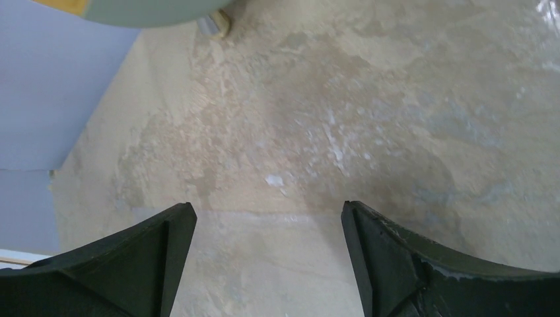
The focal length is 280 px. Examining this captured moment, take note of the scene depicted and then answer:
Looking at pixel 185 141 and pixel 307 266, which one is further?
pixel 185 141

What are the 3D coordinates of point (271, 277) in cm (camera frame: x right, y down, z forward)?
(-0.9, 8.2, 20.1)

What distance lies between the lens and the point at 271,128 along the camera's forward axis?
20.4cm

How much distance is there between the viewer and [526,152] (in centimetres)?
11.9

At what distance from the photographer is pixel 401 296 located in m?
0.085

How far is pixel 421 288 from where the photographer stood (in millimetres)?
73

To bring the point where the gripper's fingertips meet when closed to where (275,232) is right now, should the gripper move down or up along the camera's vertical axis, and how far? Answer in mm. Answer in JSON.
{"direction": "down", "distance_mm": 25}

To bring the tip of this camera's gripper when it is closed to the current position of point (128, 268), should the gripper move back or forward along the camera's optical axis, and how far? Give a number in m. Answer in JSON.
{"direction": "back", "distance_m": 0.062}

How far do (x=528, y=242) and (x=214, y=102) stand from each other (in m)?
0.222

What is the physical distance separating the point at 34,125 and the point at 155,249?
0.492m

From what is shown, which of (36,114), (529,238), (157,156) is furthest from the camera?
(36,114)

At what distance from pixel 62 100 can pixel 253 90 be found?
14.50 inches

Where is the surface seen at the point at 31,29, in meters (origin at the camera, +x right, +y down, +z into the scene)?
(-0.285, -0.148, 0.317)

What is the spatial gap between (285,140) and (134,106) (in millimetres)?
230

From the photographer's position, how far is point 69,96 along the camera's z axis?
0.416 metres

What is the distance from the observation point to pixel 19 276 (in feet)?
0.171

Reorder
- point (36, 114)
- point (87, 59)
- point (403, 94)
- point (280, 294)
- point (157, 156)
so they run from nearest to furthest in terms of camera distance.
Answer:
point (403, 94) < point (280, 294) < point (157, 156) < point (87, 59) < point (36, 114)

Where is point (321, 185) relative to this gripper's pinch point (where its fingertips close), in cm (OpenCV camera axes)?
(3.1, -0.9, 3.0)

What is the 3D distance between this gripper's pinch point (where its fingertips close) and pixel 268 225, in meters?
0.060

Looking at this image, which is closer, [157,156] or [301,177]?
[301,177]

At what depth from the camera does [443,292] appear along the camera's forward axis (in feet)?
0.206

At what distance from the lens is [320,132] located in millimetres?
180

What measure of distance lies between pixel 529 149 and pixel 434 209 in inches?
1.81

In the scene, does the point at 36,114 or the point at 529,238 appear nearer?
the point at 529,238

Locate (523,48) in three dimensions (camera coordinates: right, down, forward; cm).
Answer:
(10.2, -4.8, 12.0)

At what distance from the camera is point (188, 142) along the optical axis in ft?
0.868
